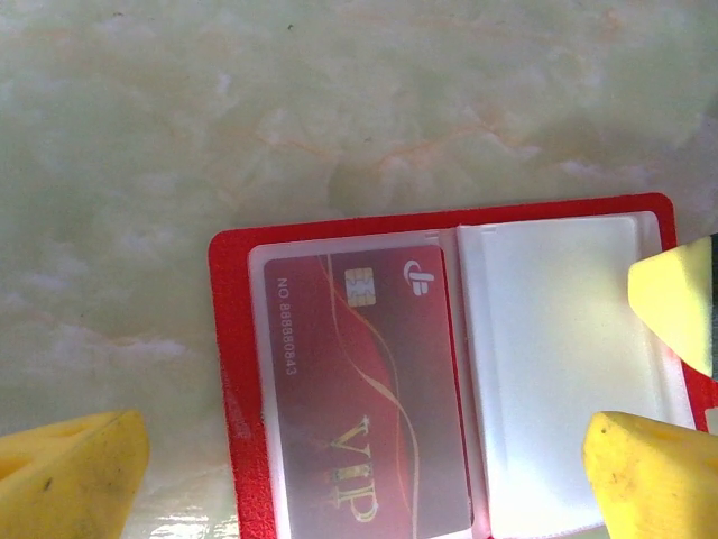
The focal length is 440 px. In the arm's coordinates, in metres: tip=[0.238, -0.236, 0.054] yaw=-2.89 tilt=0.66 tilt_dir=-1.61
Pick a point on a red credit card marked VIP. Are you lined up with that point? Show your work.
Red credit card marked VIP: at (365, 387)
Spot straight below the gripper: (340, 386)
Offset right in the picture ≈ 0.007 m
Offset up in the picture ≈ -0.001 m
Picture right, in the arm's axes = (cos(yaw), sin(yaw)) = (cos(-2.89), sin(-2.89)) = (-0.969, -0.249)
Picture up, in the arm's axes = (-sin(yaw), cos(yaw)) = (0.249, -0.969)
Move = offset right × picture right + offset up × picture up = 0.007 × (-0.969, -0.249) + (-0.001) × (0.249, -0.969) = (-0.007, -0.001) m
Goal = tip + move = (0.238, -0.236) + (-0.007, -0.001) = (0.231, -0.237) m
Distance to move = √((-0.007)² + (-0.001)²) = 0.007 m
Lined up (within 0.02 m)? 0.007 < 0.02, so yes
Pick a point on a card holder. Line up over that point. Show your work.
Card holder: at (230, 371)
Spot straight below the gripper: (340, 386)
Offset right in the picture ≈ -0.031 m
Offset up in the picture ≈ 0.004 m
Picture right, in the arm's axes = (cos(yaw), sin(yaw)) = (cos(-2.89), sin(-2.89)) = (-0.969, -0.249)
Picture up, in the arm's axes = (-sin(yaw), cos(yaw)) = (0.249, -0.969)
Move = offset right × picture right + offset up × picture up = -0.031 × (-0.969, -0.249) + 0.004 × (0.249, -0.969) = (0.031, 0.004) m
Goal = tip + move = (0.238, -0.236) + (0.031, 0.004) = (0.269, -0.232) m
Distance to move = √(0.031² + 0.004²) = 0.031 m
Already lined up (within 0.02 m)? 0.031 ≥ 0.02, so no
